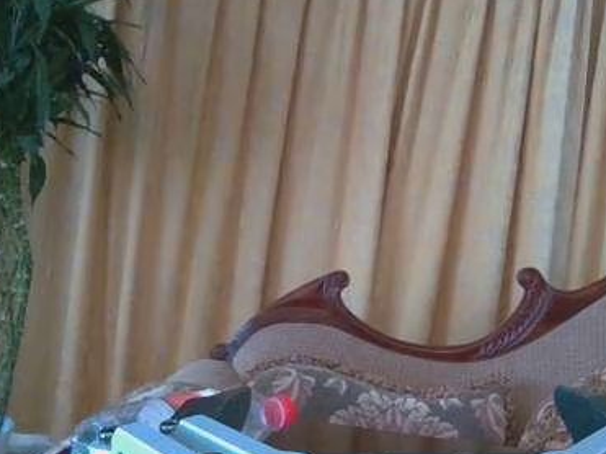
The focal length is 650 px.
**dist the point at x=247, y=90 to the point at x=12, y=185? Answer in feet. Return JSON.**
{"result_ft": 3}

**Could you estimate how far the point at x=263, y=185 is from the camera? Answer in feet. Return JSON.**
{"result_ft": 8}

**Is the distance from the camera to the point at x=12, y=185 smaller than the distance from the camera to the point at x=247, y=90? Return JSON.**
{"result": true}

**Work out how far the point at x=249, y=229 is from the camera's viewpoint. Answer in feet. Return JSON.**
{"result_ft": 8}

